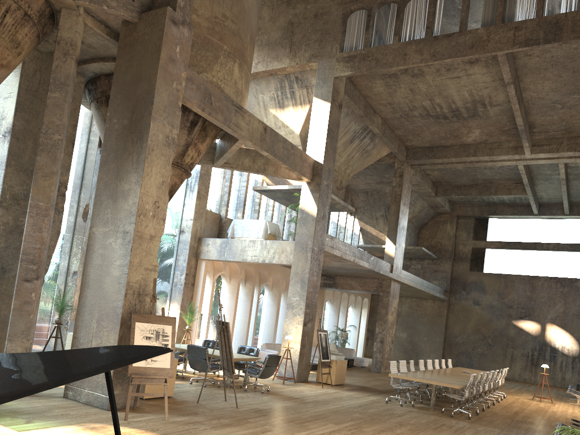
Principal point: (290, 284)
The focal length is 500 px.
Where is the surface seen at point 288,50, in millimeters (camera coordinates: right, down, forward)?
(-43, -7182, 15270)

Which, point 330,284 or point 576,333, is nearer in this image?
point 330,284

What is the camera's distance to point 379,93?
16177 mm

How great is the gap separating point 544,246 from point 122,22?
24178 millimetres

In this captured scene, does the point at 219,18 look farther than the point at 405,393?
No

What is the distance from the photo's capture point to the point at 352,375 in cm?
1794

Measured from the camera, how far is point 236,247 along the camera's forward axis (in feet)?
52.0

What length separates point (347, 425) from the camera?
8809mm

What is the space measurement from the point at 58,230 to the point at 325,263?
380 inches

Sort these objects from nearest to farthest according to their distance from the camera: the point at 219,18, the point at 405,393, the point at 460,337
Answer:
the point at 219,18 < the point at 405,393 < the point at 460,337

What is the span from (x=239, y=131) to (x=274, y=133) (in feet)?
4.80

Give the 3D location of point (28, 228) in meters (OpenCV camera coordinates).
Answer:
(-4.17, -0.90, 7.95)

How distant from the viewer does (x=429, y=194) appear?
2513 centimetres

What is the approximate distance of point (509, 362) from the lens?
1040 inches

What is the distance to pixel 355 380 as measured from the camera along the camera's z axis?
1619 cm

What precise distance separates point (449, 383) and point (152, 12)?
9304 mm

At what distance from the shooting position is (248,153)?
46.0 feet

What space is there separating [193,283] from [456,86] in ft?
33.8

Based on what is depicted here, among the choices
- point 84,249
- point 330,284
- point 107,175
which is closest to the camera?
point 107,175

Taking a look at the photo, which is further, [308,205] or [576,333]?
[576,333]

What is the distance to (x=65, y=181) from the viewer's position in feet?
34.7

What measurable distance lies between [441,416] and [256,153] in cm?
846

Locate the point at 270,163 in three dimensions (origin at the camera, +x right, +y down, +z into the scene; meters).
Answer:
(-0.55, -3.44, 14.08)
